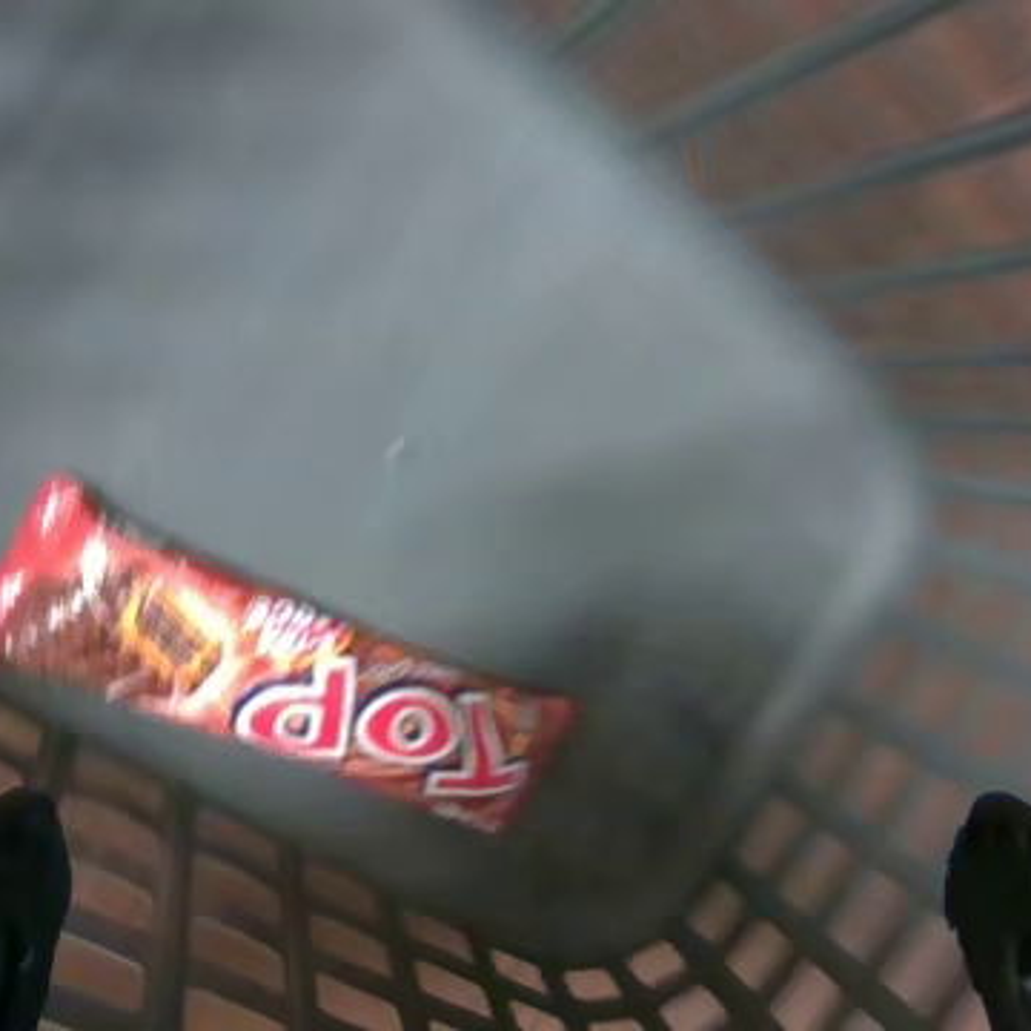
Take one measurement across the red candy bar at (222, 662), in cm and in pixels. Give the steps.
Actual size: about 17.2 cm
Endpoints: (0, 562), (525, 798)
Size in the image = sqrt((525 - 0)^2 + (798 - 562)^2) = 576 px
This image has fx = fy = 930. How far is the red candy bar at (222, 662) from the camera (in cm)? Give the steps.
Distance = focal length * actual size / size in the image = 930 * 17.2 / 576 = 27.8 cm
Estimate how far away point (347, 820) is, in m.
0.282
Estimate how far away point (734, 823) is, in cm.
33.5
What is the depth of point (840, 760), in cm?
32.0
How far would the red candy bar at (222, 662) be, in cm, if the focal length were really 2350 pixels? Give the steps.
Distance = focal length * actual size / size in the image = 2350 * 17.2 / 576 = 70.2 cm
